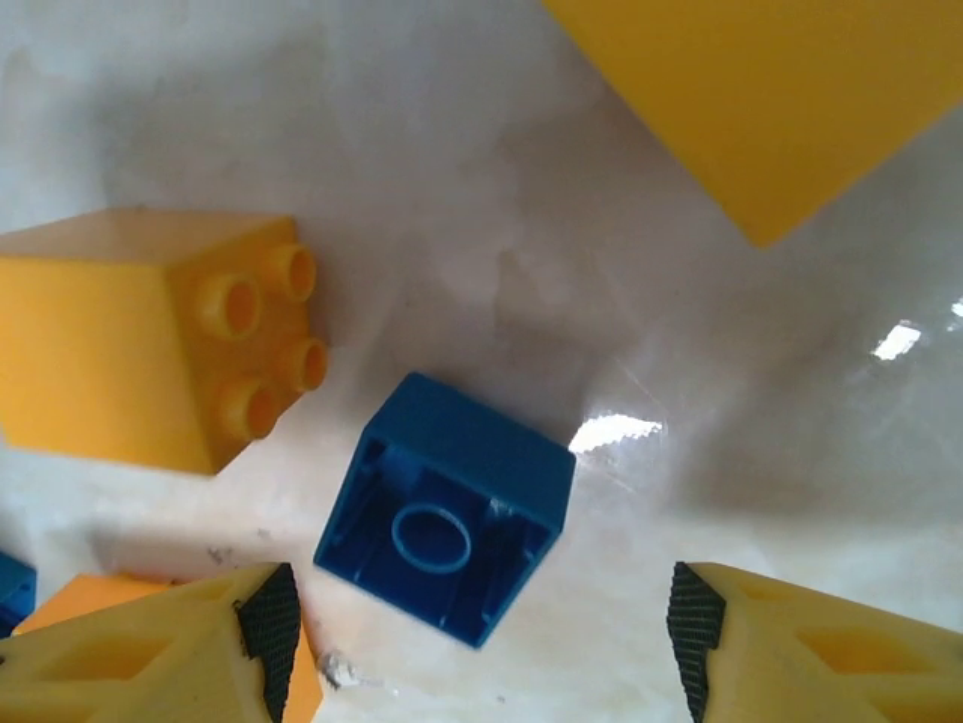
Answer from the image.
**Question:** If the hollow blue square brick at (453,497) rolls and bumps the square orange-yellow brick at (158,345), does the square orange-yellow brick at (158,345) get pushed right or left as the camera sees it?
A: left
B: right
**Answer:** A

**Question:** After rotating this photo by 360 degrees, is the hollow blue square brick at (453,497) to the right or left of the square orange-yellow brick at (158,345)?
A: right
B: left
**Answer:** A

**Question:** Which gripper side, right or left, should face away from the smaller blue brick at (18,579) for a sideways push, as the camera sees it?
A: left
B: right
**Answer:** B

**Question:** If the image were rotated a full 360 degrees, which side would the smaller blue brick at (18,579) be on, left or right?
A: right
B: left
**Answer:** B

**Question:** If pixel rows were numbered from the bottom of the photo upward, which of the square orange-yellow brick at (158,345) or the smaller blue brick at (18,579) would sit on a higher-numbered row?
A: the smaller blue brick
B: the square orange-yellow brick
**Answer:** B

